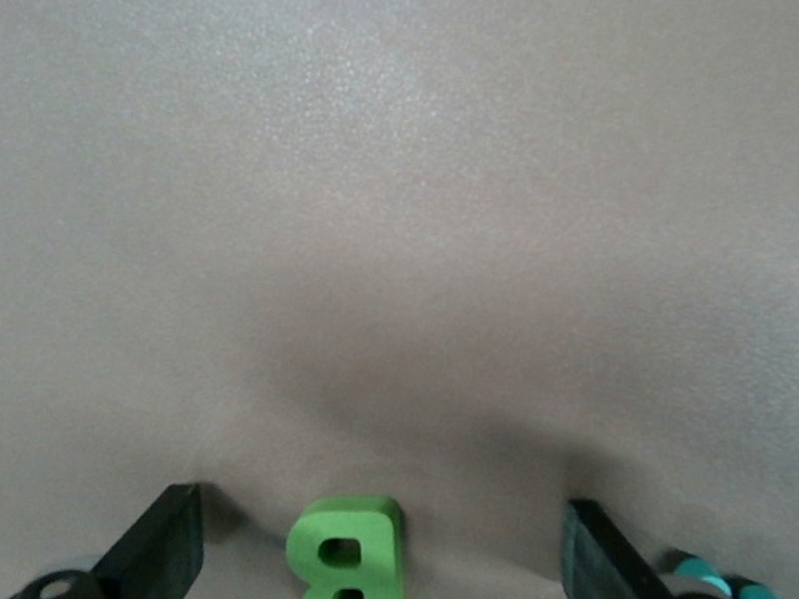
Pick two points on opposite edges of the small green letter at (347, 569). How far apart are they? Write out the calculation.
True span ≈ 2.4 cm
Edge pixels: (295, 572), (402, 567)
Span in the image = √((402 - 295)² + (572 - 567)²) = 107 px
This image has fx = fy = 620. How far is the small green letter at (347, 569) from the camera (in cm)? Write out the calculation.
Distance = focal length · true span / span in the image = 620 · 2.4 / 107 = 13.9 cm
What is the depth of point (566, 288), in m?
0.14
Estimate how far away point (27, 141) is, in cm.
14.1
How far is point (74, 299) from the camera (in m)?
0.14
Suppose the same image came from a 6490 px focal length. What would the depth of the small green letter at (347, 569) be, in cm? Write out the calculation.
Distance = focal length · true span / span in the image = 6490 · 2.4 / 107 = 145.6 cm
